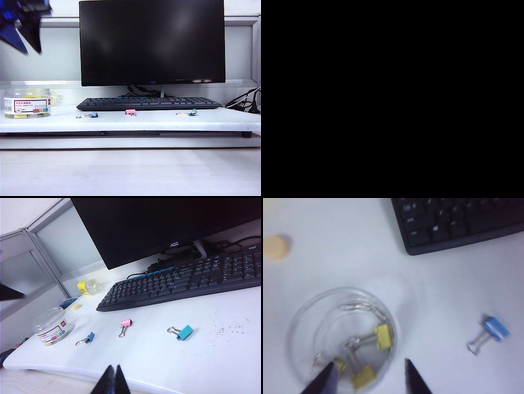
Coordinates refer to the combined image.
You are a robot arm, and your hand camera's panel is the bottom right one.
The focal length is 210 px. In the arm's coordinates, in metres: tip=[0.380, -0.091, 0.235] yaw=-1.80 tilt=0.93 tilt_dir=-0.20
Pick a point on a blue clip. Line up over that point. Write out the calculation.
Blue clip: pixel (489, 332)
Where the gripper would land: (387, 374)
Error right in the image ≈ 0.117 m
Error up in the image ≈ 0.047 m
Image right, in the arm's axes = (cos(yaw), sin(yaw)) = (cos(-1.80), sin(-1.80)) = (-0.227, -0.974)
Image up, in the arm's axes = (-sin(yaw), cos(yaw)) = (0.974, -0.227)
Move = error right × image right + error up × image up = 0.117 × (-0.227, -0.974) + 0.047 × (0.974, -0.227) = (0.019, -0.125) m
Target = tip + move = (0.380, -0.091) + (0.019, -0.125) = (0.399, -0.216) m
Length of the move = √(0.019² + (-0.125)²) = 0.126 m
Lined up before moving (within 0.02 m)? 0.126 ≥ 0.02, so no
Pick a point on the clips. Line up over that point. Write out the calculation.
Clips: pixel (384, 336)
Where the gripper would land: (387, 374)
Error right in the image ≈ -0.004 m
Error up in the image ≈ 0.039 m
Image right, in the arm's axes = (cos(yaw), sin(yaw)) = (cos(-1.80), sin(-1.80)) = (-0.227, -0.974)
Image up, in the arm's axes = (-sin(yaw), cos(yaw)) = (0.974, -0.227)
Move = error right × image right + error up × image up = -0.004 × (-0.227, -0.974) + 0.039 × (0.974, -0.227) = (0.039, -0.005) m
Target = tip + move = (0.380, -0.091) + (0.039, -0.005) = (0.419, -0.096) m
Length of the move = √(0.039² + (-0.005)²) = 0.039 m
Lined up before moving (within 0.02 m)? 0.039 ≥ 0.02, so no
